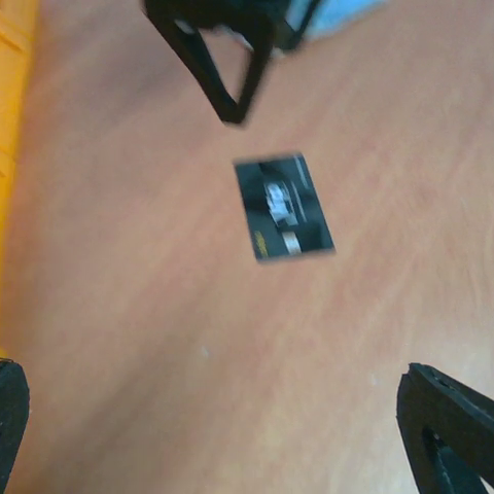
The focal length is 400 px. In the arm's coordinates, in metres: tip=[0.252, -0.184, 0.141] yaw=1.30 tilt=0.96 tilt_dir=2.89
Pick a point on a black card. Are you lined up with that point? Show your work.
Black card: pixel (287, 223)
Where the gripper would land if it went straight down: (219, 431)
Error right in the picture ≈ 0.046 m
Error up in the picture ≈ 0.130 m
Picture right, in the arm's axes = (cos(yaw), sin(yaw)) = (cos(1.30), sin(1.30)) = (0.267, 0.964)
Picture up, in the arm's axes = (-sin(yaw), cos(yaw)) = (-0.964, 0.267)
Move = error right × picture right + error up × picture up = 0.046 × (0.267, 0.964) + 0.130 × (-0.964, 0.267) = (-0.113, 0.079) m
Target = tip + move = (0.252, -0.184) + (-0.113, 0.079) = (0.139, -0.105) m
Distance to move = √((-0.113)² + 0.079²) = 0.138 m
Lined up (within 0.02 m)? 0.138 ≥ 0.02, so no
